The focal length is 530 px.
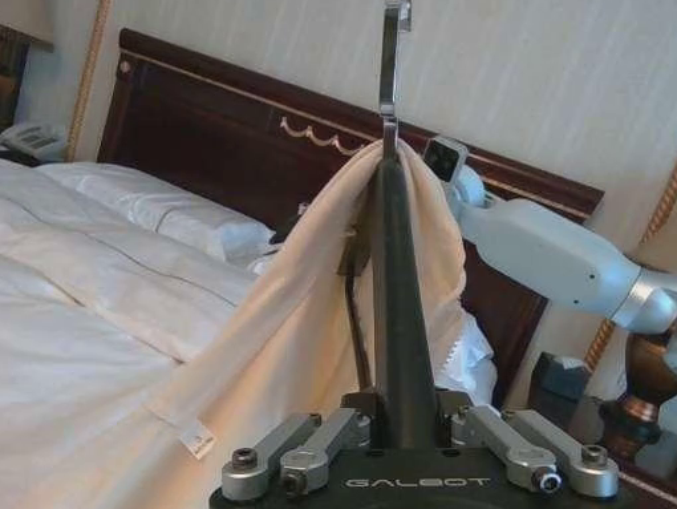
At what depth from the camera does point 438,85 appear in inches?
71.92

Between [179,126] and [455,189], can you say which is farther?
[179,126]

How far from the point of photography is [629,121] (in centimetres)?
161.4

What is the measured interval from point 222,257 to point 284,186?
471 mm

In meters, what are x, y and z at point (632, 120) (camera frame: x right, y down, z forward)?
(0.932, -0.425, 1.612)

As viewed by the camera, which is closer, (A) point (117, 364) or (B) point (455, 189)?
(B) point (455, 189)

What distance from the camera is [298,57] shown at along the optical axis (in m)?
2.016

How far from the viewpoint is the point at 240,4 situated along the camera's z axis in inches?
82.40

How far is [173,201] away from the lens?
186.3cm

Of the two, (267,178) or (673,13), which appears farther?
(267,178)

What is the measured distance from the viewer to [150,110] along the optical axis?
2212mm

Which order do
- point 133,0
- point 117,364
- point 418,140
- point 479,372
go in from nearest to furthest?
1. point 117,364
2. point 479,372
3. point 418,140
4. point 133,0

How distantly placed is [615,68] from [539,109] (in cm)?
25.4

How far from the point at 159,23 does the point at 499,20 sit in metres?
1.365

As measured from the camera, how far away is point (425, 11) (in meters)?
1.832

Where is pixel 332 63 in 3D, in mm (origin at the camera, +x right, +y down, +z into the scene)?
(-18, -701, 1966)

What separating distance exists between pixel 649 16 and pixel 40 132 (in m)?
2.293

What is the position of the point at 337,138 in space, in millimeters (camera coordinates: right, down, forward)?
(1, -417, 1928)

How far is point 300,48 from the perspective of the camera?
201.0cm

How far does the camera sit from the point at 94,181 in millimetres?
1850

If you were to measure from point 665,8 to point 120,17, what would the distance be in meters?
2.065

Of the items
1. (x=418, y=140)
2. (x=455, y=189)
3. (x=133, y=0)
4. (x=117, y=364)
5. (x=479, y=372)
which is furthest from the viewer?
(x=133, y=0)

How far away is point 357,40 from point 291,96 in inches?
12.29
